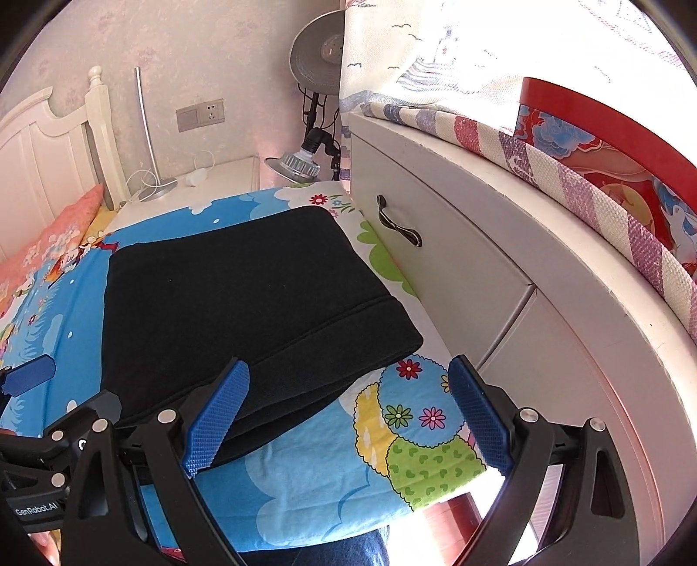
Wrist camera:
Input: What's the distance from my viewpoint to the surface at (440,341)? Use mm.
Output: 284 millimetres.
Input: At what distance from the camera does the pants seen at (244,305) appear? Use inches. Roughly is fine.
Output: 9 inches.
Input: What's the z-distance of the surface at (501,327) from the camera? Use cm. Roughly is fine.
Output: 19 centimetres.
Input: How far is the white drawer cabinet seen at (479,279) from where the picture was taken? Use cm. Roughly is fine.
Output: 21 centimetres.
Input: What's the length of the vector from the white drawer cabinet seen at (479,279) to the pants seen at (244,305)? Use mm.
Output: 204 millimetres.
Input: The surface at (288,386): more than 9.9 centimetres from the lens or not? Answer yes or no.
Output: Yes.
